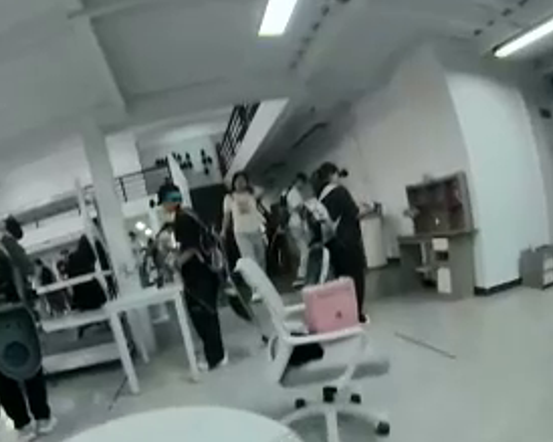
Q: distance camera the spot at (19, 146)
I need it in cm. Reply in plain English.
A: It's about 297 centimeters away.
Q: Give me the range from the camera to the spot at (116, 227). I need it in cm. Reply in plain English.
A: I'd say 317 centimeters.
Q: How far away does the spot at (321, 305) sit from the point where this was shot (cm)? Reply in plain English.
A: 135 centimeters or so.
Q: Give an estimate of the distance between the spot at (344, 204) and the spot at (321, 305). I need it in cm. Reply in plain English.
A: That's roughly 172 centimeters.
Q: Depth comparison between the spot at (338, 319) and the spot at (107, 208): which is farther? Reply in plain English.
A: I'd go with the spot at (107, 208).
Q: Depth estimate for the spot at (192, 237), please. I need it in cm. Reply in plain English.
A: It's about 236 centimeters away.
